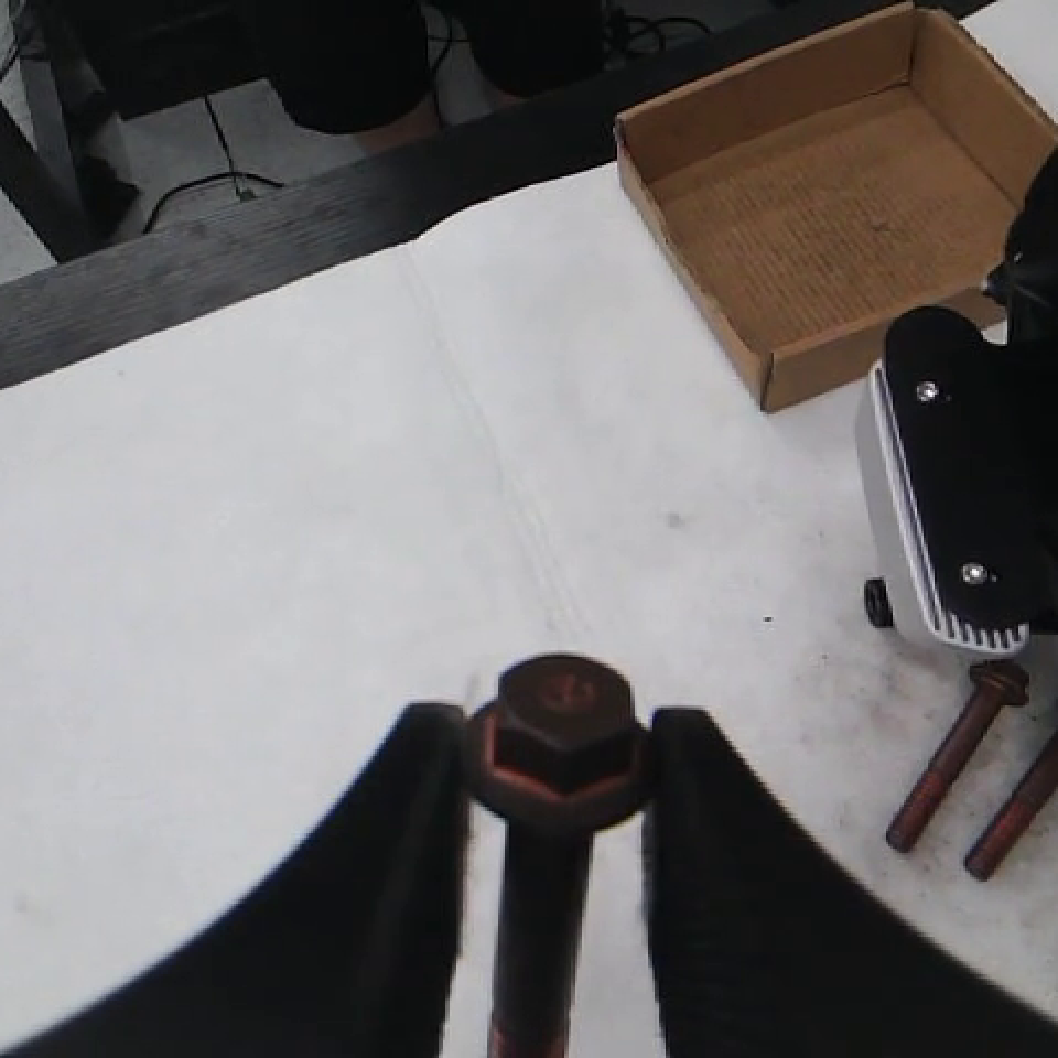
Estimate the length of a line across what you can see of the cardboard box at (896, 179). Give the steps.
Real size ≈ 16.8 cm
Opposite edges: (675, 272), (1047, 117)
Size in pixels = √((1047 − 675)² + (272 − 117)²) = 403 px
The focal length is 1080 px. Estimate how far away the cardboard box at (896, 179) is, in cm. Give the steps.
Distance = focal length × real size ÷ size in pixels = 1080 × 16.8 ÷ 403 = 45.0 cm
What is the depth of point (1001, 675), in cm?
36.3
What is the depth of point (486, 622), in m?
0.412
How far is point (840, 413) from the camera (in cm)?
44.1
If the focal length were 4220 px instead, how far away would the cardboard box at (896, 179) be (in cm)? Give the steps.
Distance = focal length × real size ÷ size in pixels = 4220 × 16.8 ÷ 403 = 175.9 cm
